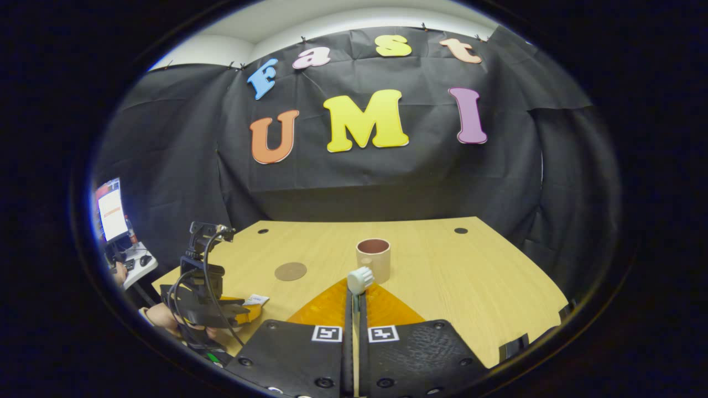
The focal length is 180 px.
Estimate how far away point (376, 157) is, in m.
0.705
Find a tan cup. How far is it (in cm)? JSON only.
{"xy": [372, 247], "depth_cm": 42.1}
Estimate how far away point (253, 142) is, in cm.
79.8
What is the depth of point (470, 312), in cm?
24.4
